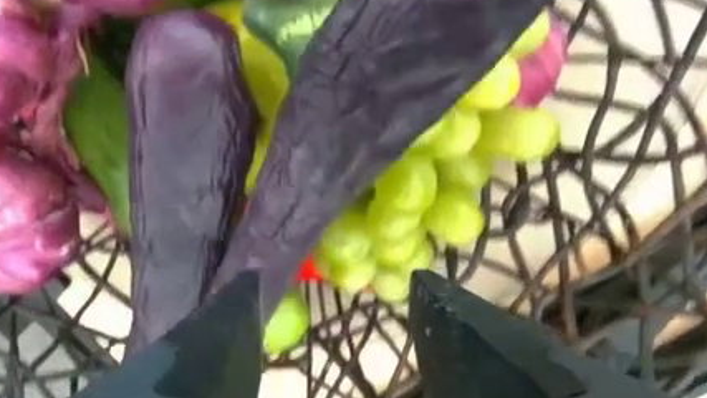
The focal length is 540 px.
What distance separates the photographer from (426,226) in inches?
7.30

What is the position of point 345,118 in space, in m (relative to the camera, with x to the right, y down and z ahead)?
(-0.002, -0.017, 0.111)

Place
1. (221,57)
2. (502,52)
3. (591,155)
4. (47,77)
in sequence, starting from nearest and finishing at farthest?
(502,52) → (221,57) → (47,77) → (591,155)

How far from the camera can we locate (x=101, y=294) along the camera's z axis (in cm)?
25.2

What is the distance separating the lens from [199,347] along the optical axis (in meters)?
0.070

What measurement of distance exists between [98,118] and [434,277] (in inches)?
5.96

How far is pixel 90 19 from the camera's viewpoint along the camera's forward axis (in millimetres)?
170

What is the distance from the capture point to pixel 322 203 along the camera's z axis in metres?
0.121

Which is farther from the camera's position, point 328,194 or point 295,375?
point 295,375

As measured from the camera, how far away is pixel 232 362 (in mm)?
74

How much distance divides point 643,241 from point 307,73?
201mm

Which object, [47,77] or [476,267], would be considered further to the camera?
[476,267]

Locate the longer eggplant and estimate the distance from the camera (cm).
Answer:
[411, 45], 10.3 cm

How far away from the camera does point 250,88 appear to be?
0.459ft

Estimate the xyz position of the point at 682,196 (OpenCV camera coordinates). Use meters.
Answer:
(0.142, -0.001, 0.250)

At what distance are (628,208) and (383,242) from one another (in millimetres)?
135

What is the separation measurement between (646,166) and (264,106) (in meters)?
0.185

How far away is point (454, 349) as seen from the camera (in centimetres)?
8.8
